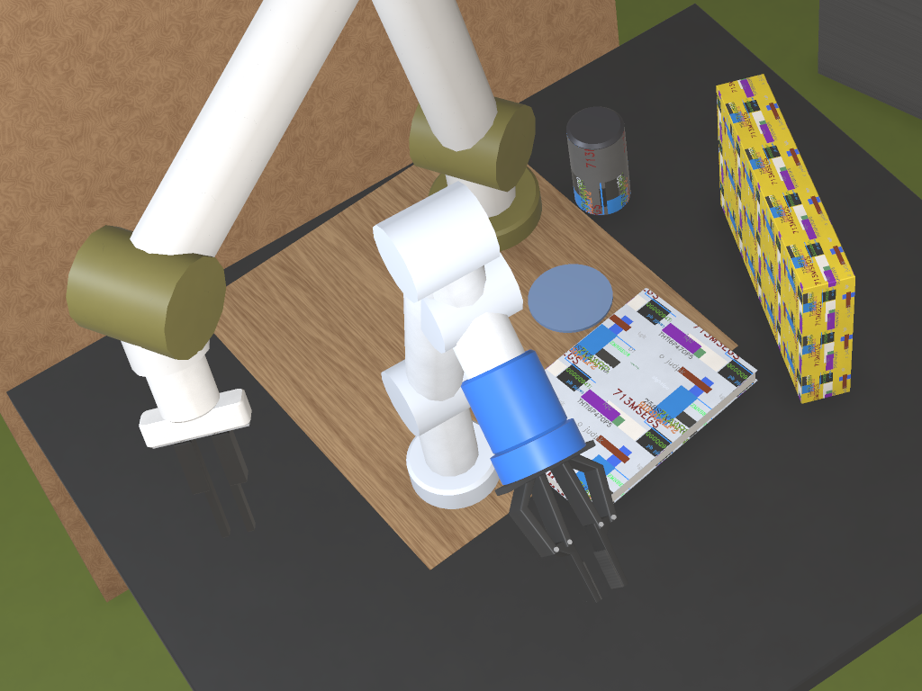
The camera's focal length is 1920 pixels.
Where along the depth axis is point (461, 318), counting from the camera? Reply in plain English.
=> It's about 1.68 m away.
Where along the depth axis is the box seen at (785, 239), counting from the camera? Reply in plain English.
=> It's about 1.94 m away.
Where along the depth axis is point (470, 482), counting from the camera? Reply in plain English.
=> It's about 2.00 m away.
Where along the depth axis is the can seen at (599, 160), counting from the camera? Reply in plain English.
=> It's about 2.17 m away.
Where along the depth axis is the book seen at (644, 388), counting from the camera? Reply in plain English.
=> It's about 2.07 m away.
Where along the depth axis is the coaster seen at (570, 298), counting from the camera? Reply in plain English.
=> It's about 2.17 m away.
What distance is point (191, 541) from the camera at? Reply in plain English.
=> 2.05 m, roughly.
